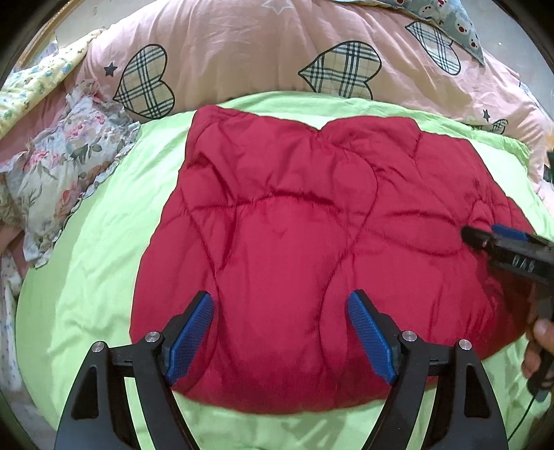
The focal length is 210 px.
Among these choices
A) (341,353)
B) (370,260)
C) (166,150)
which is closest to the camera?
(341,353)

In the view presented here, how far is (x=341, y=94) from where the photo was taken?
0.44 meters

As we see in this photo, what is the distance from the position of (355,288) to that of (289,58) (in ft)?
1.61

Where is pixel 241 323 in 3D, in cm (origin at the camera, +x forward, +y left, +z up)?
(12.9, 2.4, -5.7)

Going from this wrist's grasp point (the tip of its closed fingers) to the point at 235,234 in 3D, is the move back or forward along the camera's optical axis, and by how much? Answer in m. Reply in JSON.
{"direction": "forward", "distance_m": 0.036}

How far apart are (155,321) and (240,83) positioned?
0.51 m

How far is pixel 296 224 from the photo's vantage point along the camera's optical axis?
0.17 m

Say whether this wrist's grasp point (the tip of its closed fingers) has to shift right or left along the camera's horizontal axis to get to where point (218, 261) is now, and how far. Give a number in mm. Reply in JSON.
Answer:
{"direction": "left", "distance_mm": 44}

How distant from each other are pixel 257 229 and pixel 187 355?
10.8cm

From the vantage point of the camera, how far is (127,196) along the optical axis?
1.144 feet

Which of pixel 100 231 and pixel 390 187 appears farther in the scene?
pixel 100 231

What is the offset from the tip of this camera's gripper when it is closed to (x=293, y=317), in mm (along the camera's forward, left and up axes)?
(-2, -10, -17)

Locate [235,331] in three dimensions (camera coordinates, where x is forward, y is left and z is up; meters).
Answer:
(0.127, 0.028, -0.062)

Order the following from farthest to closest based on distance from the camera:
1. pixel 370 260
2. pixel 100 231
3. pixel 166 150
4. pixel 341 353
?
pixel 166 150 > pixel 100 231 > pixel 370 260 > pixel 341 353

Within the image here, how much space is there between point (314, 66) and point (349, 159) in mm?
355

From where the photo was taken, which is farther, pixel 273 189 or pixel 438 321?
pixel 273 189

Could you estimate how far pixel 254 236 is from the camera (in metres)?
0.16

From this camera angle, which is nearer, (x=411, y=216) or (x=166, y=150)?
(x=411, y=216)

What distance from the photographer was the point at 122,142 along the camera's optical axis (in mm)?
423

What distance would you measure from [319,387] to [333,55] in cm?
57.1

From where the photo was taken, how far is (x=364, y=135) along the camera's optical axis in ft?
0.75

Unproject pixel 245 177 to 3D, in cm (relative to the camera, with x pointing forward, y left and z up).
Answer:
(19.0, 3.0, 5.1)

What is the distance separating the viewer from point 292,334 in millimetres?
123

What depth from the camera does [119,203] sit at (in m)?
0.34

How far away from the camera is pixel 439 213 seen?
16.2cm

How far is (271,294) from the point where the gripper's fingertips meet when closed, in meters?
0.009

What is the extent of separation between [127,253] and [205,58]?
0.44 m
